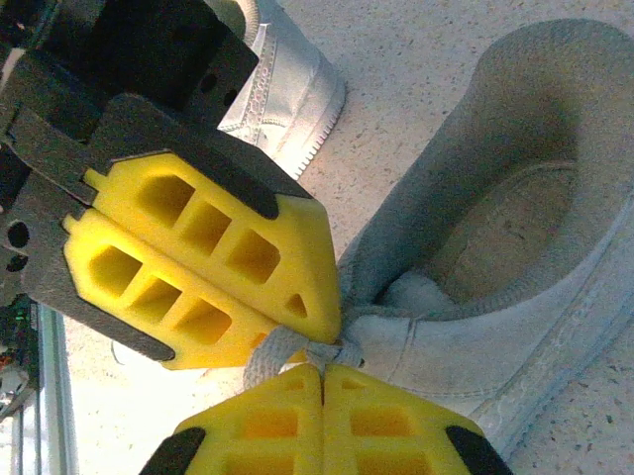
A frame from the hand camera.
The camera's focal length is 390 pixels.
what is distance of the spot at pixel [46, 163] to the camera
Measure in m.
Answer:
0.081m
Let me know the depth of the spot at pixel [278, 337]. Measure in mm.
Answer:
93mm
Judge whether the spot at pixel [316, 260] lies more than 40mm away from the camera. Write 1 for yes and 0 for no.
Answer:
1
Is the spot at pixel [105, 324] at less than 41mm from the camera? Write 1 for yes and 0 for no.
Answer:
0
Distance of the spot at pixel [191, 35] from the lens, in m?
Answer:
0.109m
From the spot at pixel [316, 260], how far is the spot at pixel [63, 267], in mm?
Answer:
58mm
